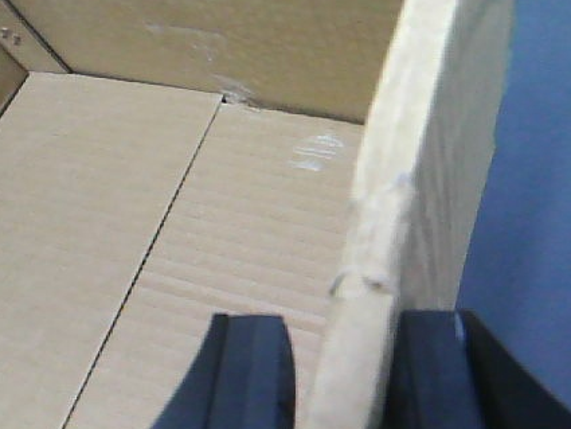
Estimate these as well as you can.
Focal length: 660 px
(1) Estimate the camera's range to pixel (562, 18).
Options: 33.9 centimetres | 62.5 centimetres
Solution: 62.5 centimetres
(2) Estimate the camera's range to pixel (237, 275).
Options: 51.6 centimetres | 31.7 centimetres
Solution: 31.7 centimetres
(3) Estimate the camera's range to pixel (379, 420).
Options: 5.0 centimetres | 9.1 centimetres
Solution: 9.1 centimetres
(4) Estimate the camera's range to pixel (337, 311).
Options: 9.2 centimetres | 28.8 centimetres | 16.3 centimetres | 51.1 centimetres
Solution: 9.2 centimetres
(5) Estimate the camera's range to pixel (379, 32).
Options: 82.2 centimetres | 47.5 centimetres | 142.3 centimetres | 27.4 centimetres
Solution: 27.4 centimetres
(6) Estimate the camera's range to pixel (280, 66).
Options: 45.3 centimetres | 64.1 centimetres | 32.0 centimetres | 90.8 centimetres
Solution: 32.0 centimetres
